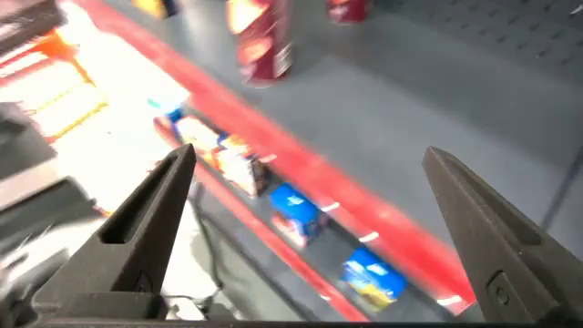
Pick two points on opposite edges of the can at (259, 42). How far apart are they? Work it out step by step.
Real size ≈ 6.2 cm
Edges: (237, 43), (290, 41)
Size in pixels = √((290 - 237)² + (43 - 41)²) = 53 px
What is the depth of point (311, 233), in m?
0.579
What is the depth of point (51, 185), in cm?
48.2
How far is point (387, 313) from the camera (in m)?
0.550
